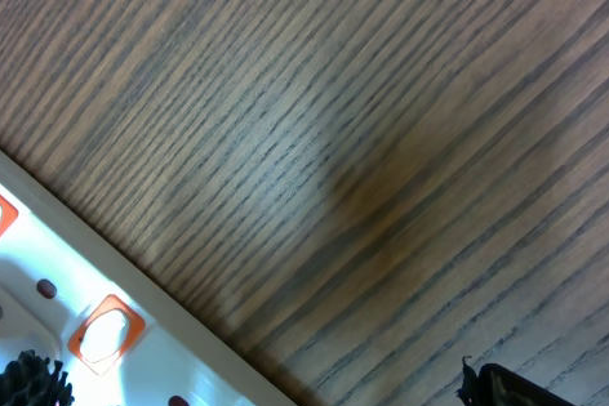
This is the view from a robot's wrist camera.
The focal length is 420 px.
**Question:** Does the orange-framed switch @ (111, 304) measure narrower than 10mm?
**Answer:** No

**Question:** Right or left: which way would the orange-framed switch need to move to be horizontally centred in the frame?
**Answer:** Right

